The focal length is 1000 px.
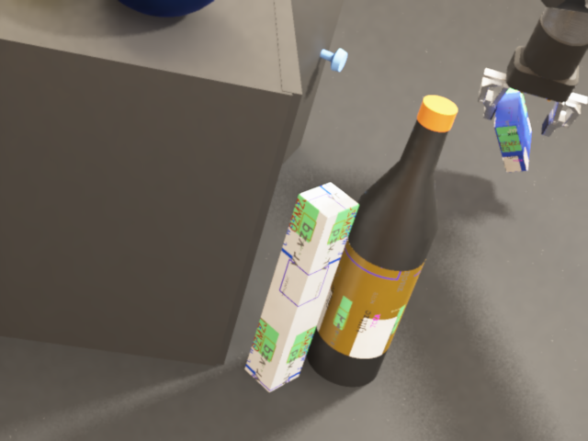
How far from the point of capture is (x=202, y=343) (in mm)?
937

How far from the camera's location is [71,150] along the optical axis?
0.80 meters

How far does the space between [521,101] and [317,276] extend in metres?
0.50

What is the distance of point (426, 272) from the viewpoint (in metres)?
1.16

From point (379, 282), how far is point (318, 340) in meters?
0.11

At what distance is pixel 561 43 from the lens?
3.624 ft

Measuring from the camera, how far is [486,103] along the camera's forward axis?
1.23 meters

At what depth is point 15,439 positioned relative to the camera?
0.83m

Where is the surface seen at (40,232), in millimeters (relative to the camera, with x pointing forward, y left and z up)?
(850, 215, -11)

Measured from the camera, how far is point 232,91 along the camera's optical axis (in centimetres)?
77.8

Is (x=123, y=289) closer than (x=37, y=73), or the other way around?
(x=37, y=73)

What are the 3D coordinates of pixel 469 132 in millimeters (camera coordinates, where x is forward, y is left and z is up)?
(1467, -258, 129)

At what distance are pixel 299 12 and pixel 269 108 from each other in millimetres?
280

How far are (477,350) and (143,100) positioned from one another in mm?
488

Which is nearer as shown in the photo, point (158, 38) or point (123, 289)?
point (158, 38)

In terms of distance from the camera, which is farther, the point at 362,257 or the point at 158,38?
the point at 362,257

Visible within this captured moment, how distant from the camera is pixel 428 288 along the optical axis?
1139mm

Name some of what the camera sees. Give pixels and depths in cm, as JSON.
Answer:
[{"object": "bottle", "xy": [382, 256], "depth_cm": 88.4}, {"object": "box", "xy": [300, 284], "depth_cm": 87.1}]
